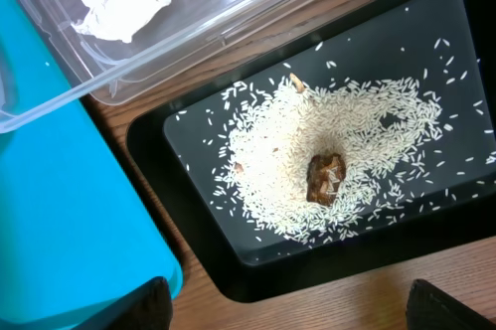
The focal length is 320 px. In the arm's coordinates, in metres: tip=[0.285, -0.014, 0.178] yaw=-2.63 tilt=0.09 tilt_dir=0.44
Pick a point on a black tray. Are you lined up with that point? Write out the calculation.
Black tray: at (257, 269)
Spot straight below the gripper: (308, 129)
Error right in the image ≈ -0.047 m
Error up in the image ≈ -0.145 m
Image right, in the arm's axes = (cos(yaw), sin(yaw)) = (cos(-2.63), sin(-2.63)) = (-0.872, -0.490)
Image up, in the arm's axes = (-sin(yaw), cos(yaw)) = (0.490, -0.872)
Move = error right × image right + error up × image up = -0.047 × (-0.872, -0.490) + (-0.145) × (0.490, -0.872) = (-0.030, 0.149) m
Goal = tip + move = (0.285, -0.014) + (-0.030, 0.149) = (0.255, 0.135) m
Distance to move = √((-0.030)² + 0.149²) = 0.152 m
Lined up (within 0.02 m)? 0.152 ≥ 0.02, so no
